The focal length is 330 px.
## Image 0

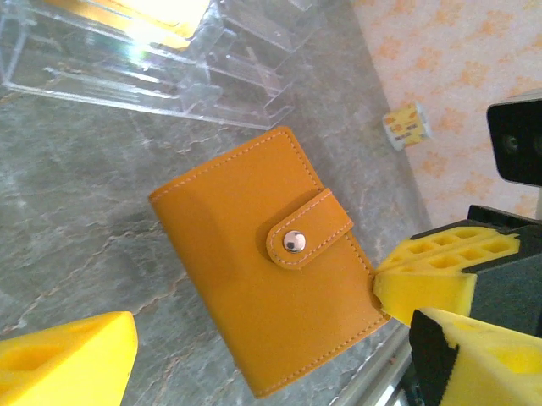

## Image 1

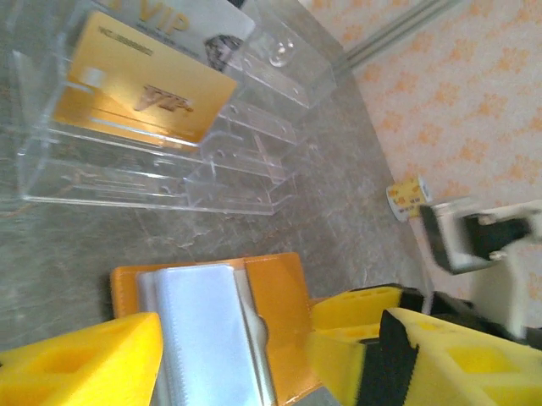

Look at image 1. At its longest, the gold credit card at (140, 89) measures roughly 8.4 cm.
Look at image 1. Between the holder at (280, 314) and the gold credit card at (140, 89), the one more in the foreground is the gold credit card.
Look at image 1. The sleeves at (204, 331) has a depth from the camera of 18.7 cm.
